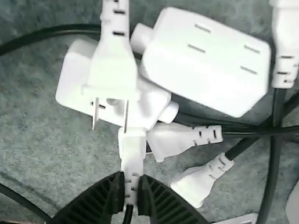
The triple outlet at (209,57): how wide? Around 3.3 cm, I'd say.
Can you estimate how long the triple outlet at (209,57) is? 5.8 cm, roughly.
